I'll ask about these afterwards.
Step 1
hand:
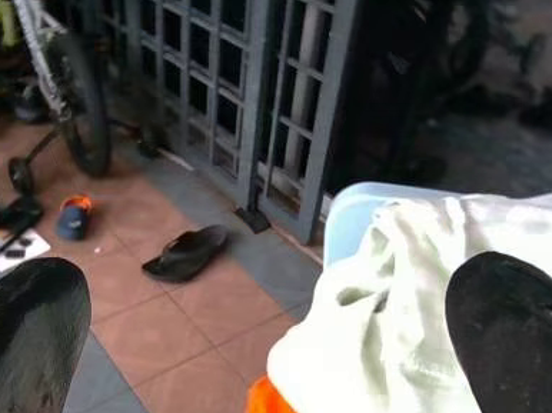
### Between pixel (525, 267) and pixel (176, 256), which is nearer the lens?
Pixel (525, 267), it seems.

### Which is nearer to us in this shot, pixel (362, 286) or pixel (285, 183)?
Should be pixel (362, 286).

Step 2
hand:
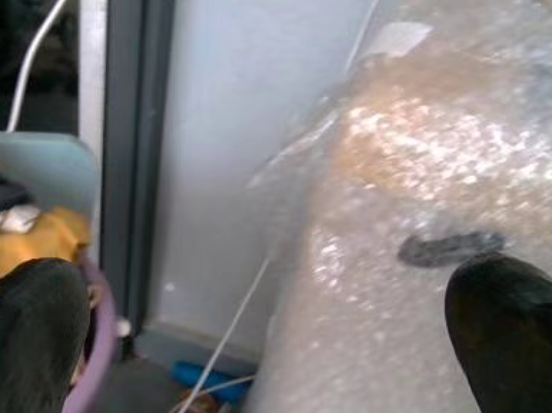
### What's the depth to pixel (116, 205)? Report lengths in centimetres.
Pixel (116, 205) sits about 98.9 cm away.

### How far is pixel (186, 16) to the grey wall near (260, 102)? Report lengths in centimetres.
16.9 cm

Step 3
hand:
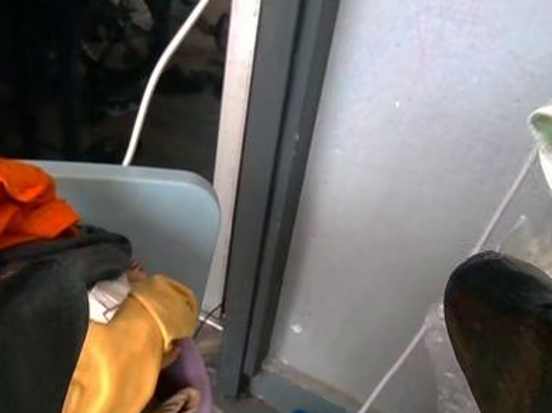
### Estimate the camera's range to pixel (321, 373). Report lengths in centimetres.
It's about 102.5 cm away.

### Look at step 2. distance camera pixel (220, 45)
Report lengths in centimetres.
Roughly 90.3 cm.

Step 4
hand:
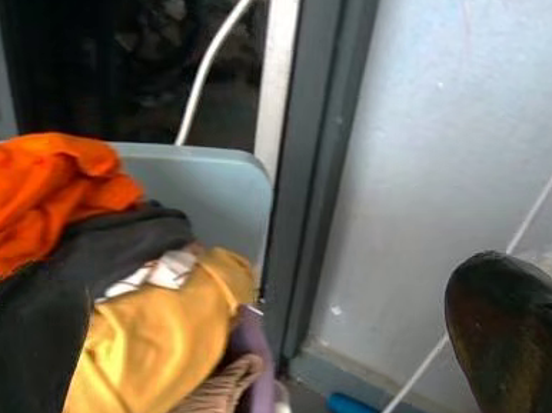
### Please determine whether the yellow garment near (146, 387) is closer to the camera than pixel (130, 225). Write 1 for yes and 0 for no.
1

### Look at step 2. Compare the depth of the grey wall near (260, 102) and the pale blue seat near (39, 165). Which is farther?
I think the grey wall.

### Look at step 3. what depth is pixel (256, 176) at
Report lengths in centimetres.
Roughly 84.7 cm from the viewpoint.

